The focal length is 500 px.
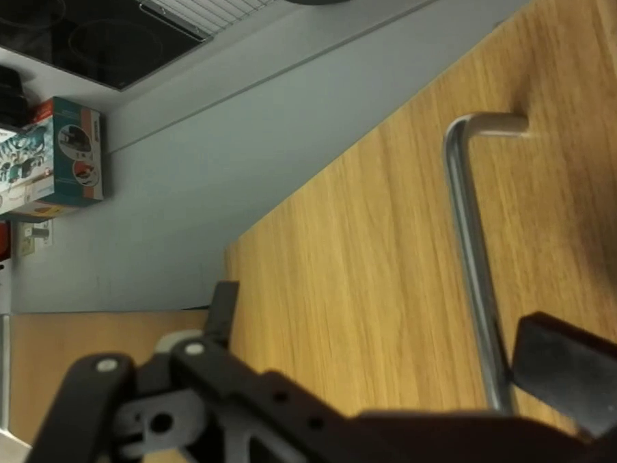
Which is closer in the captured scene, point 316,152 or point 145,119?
point 316,152

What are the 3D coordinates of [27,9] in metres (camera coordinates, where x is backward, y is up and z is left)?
(-0.871, 0.397, 0.503)

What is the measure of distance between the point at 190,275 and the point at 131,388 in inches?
39.24

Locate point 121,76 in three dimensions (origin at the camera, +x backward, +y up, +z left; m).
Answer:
(-1.134, 0.358, 0.432)

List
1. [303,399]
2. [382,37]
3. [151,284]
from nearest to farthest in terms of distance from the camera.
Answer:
[303,399], [382,37], [151,284]

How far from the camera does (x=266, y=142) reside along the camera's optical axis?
39.31 inches

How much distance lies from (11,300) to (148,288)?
0.603m

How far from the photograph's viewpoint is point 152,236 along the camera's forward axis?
3.755 feet

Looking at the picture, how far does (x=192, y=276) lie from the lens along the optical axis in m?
1.070

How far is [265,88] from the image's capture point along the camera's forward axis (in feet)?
3.311

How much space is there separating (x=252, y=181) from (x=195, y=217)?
0.543ft

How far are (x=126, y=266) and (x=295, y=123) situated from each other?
1.809 feet

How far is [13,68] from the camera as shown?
1034 mm

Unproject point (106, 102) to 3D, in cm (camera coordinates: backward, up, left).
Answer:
(-122.4, 32.1, 50.5)

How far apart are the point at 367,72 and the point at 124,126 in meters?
0.650

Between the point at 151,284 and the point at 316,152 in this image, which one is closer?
the point at 316,152

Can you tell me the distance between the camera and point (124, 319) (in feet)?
1.311

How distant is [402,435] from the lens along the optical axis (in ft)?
0.300

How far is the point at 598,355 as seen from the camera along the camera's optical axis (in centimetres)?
12.2

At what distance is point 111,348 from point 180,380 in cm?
30.7

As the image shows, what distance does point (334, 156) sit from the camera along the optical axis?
0.919m

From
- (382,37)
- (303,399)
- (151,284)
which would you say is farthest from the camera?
(151,284)

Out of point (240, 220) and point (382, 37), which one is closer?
point (382, 37)
